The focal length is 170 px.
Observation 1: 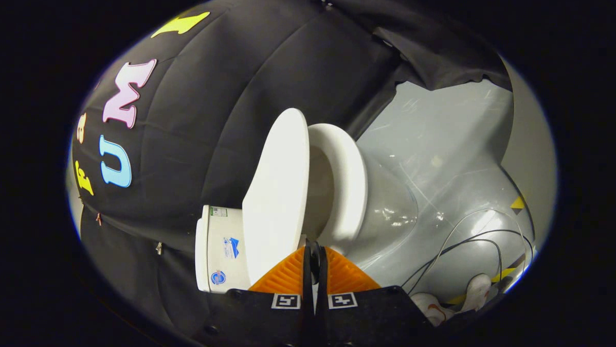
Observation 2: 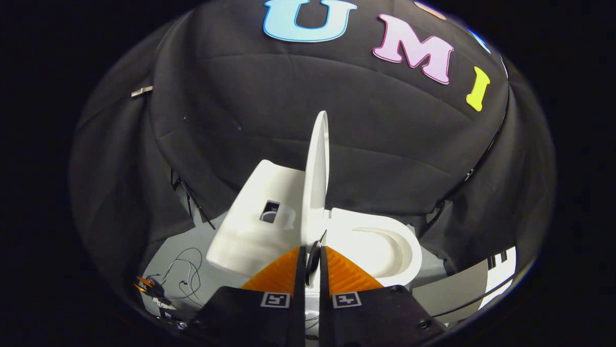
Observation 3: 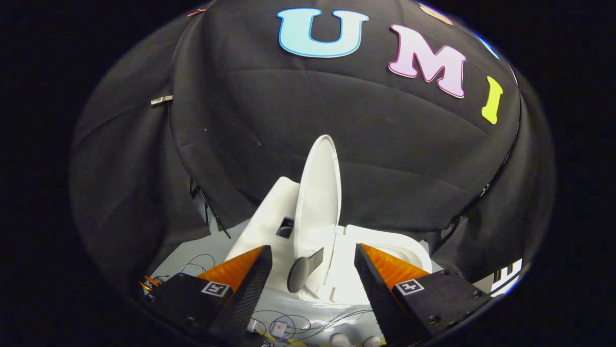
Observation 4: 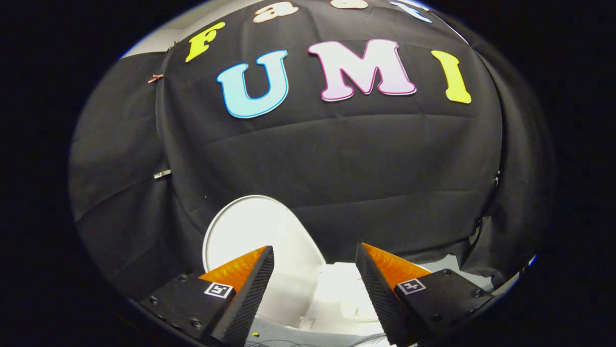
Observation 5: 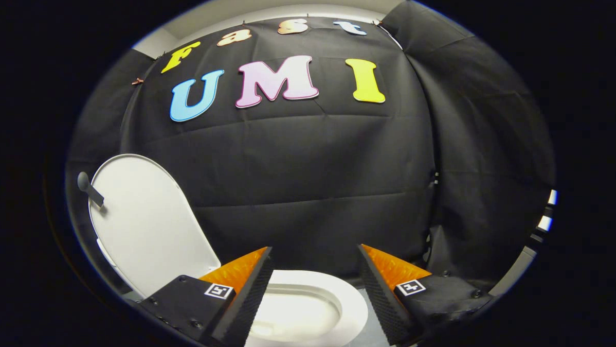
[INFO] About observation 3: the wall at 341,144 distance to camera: 65 cm
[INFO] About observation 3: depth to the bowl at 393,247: 57 cm
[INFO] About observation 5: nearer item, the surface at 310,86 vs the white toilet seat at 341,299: the white toilet seat at 341,299
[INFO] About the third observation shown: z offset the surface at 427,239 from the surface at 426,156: 39 cm
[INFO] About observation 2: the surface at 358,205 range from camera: 95 cm
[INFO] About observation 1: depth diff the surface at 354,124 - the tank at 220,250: 37 cm
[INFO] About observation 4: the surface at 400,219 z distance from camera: 67 cm
